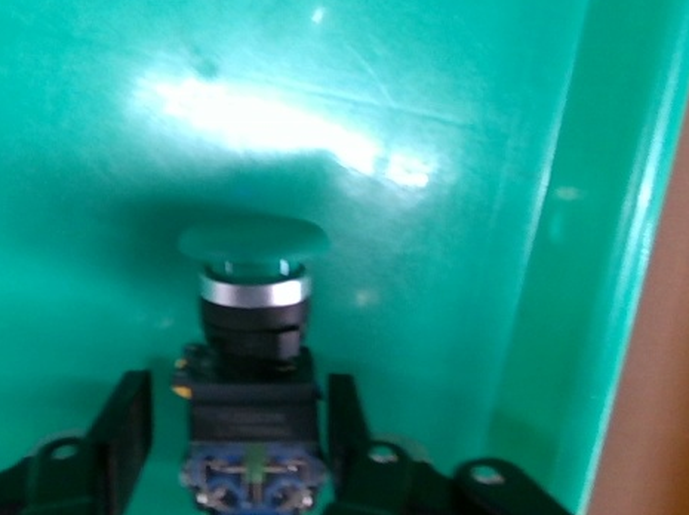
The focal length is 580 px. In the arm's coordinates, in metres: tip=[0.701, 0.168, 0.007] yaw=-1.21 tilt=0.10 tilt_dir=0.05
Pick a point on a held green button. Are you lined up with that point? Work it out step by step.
Held green button: at (254, 327)
Spot straight below the gripper: (241, 406)
Gap right in the image ≈ 0.004 m
Gap up in the image ≈ 0.026 m
Image right, in the arm's axes = (cos(yaw), sin(yaw)) = (cos(-1.21), sin(-1.21)) = (0.353, -0.936)
Image up, in the arm's axes = (-sin(yaw), cos(yaw)) = (0.936, 0.353)
Move = gap right × image right + gap up × image up = 0.004 × (0.353, -0.936) + 0.026 × (0.936, 0.353) = (0.026, 0.005) m
New position = tip + move = (0.701, 0.168) + (0.026, 0.005) = (0.727, 0.173) m
Distance to move = √(0.026² + 0.005²) = 0.026 m
Lined up (within 0.02 m)? 0.026 ≥ 0.02, so no
